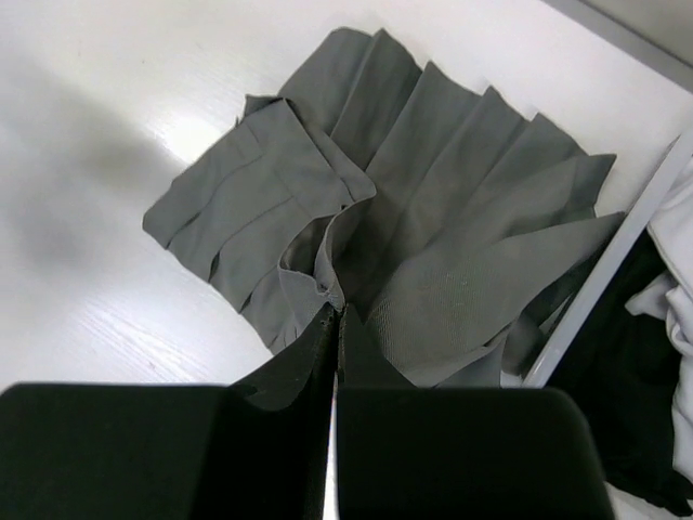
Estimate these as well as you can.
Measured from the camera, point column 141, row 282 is 411 millimetres away.
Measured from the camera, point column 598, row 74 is 401 millimetres away.
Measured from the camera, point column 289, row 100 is 362 millimetres away.
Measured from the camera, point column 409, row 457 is 31 millimetres away.
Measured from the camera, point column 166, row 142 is 411 millimetres away.
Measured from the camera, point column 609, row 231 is 311 millimetres away.
